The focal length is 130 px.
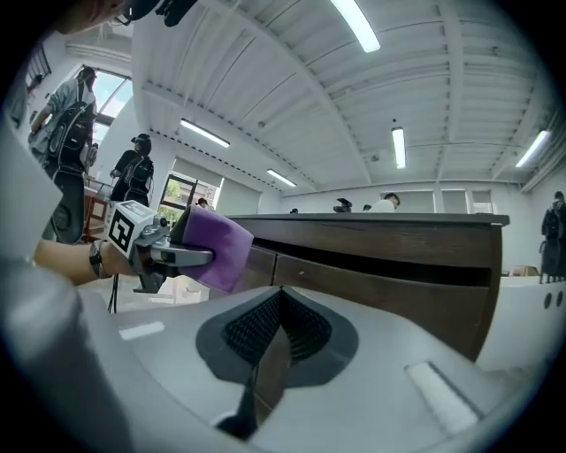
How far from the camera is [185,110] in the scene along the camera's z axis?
6.077 ft

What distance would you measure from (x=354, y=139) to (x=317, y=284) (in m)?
3.082

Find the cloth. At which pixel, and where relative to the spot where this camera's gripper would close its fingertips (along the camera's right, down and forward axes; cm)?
(210, 246), offset (-11.1, -1.0, 9.6)

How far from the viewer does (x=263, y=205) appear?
5658 mm

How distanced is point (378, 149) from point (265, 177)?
3.829 m

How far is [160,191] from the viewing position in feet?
10.496

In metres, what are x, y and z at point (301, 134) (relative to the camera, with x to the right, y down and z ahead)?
(0.411, -1.858, 2.586)

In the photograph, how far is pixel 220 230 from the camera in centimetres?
21.0

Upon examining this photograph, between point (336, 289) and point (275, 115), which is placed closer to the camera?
point (336, 289)

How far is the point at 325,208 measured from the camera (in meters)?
4.639

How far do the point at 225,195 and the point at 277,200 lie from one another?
2.365 meters

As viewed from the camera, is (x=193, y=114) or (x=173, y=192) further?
(x=173, y=192)

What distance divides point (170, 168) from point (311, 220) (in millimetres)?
4956

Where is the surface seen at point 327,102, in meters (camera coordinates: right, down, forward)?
(0.678, -1.757, 1.551)

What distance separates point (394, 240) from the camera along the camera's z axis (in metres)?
0.151

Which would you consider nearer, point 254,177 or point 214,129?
point 214,129

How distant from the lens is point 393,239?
152mm

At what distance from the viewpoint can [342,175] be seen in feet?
12.583
